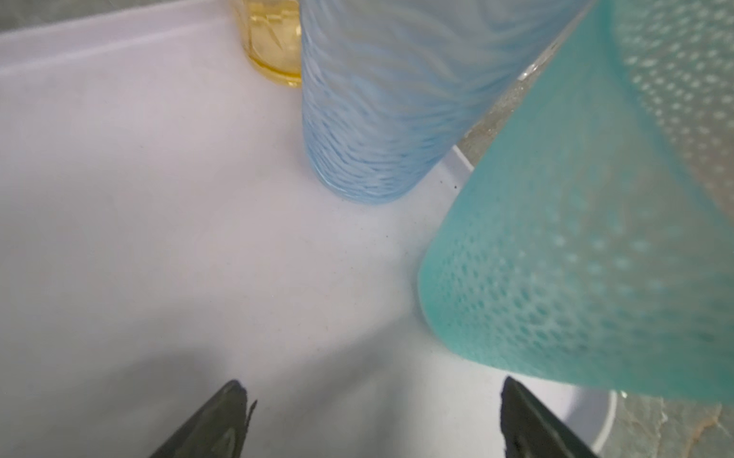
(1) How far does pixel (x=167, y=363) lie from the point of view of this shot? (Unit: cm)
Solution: 12.0 cm
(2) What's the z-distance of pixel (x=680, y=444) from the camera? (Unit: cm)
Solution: 14.9 cm
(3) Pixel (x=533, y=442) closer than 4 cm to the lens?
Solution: no
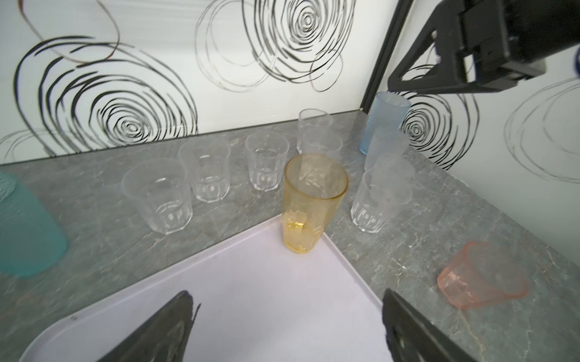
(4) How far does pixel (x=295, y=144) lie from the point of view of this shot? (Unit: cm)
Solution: 55.7 cm
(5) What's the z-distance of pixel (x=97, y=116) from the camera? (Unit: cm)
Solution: 45.0 cm
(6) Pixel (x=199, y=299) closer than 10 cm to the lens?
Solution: no
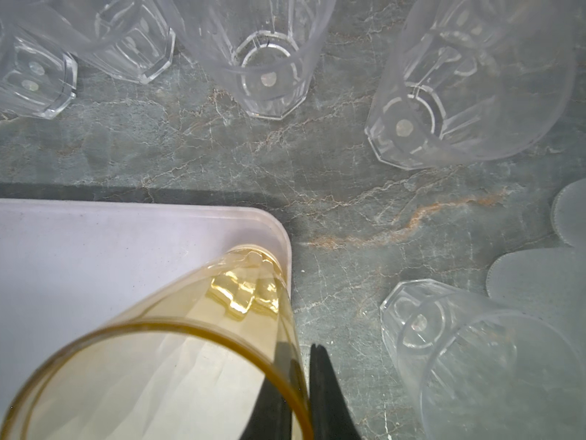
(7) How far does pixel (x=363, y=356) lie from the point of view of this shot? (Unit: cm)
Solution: 20.9 cm
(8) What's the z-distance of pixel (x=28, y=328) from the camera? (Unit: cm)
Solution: 21.1 cm
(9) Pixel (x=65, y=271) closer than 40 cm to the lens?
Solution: yes
